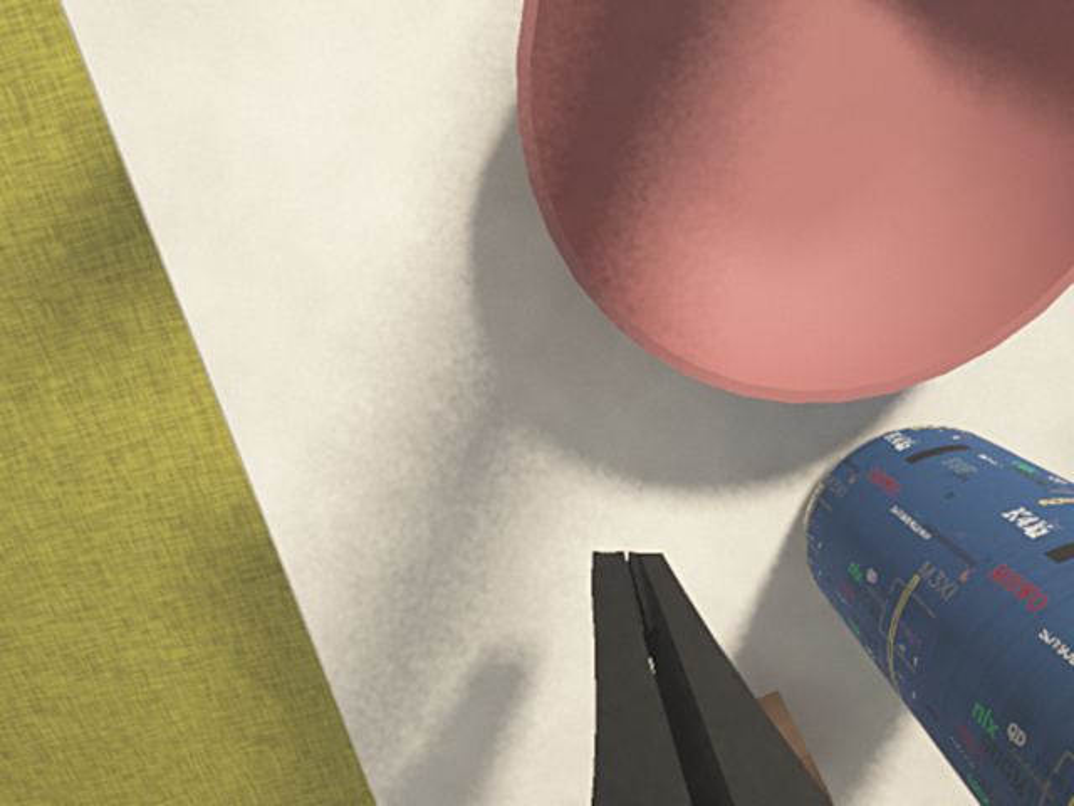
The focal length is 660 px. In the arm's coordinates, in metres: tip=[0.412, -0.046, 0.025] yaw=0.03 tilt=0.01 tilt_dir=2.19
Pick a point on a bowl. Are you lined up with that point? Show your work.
Bowl: at (806, 180)
Where the gripper would land: (602, 467)
Gap right in the image: about 0.048 m
Gap up in the image: about 0.084 m
Image right, in the arm's axes = (cos(yaw), sin(yaw)) = (cos(0.03), sin(0.03)) = (1.000, 0.030)
Image up, in the arm's axes = (-sin(yaw), cos(yaw)) = (-0.030, 1.000)
Move = gap right * image right + gap up * image up = 0.048 * (1.000, 0.030) + 0.084 * (-0.030, 1.000) = (0.045, 0.085) m
New position = tip + move = (0.412, -0.046) + (0.045, 0.085) = (0.457, 0.039) m
Distance to move = sqrt(0.045^2 + 0.085^2) = 0.096 m
Lined up (within 0.02 m)? 0.096 >= 0.02, so no
